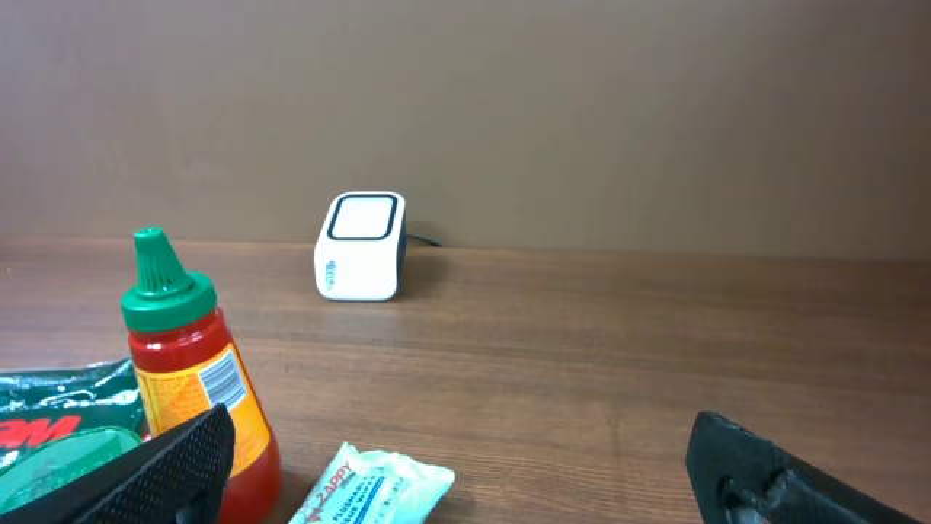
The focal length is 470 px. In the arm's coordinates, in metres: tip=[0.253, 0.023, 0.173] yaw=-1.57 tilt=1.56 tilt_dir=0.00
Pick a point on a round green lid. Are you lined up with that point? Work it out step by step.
Round green lid: pixel (169, 299)
Spot straight below the gripper: below the image
Offset right in the image ~ -0.138 m
Offset up in the image ~ 0.118 m
Image right, in the arm's axes = (cos(yaw), sin(yaw)) = (cos(-1.57), sin(-1.57)) = (0.001, -1.000)
Image up, in the arm's axes = (-sin(yaw), cos(yaw)) = (1.000, 0.001)
Move = offset right * image right + offset up * image up = -0.138 * (0.001, -1.000) + 0.118 * (1.000, 0.001) = (0.118, 0.138) m
Goal = tip + move = (0.253, 0.023) + (0.118, 0.138) = (0.371, 0.161) m
Distance to move = sqrt(0.118**2 + 0.138**2) = 0.182 m
Lined up (within 0.02 m)? 0.182 >= 0.02, so no
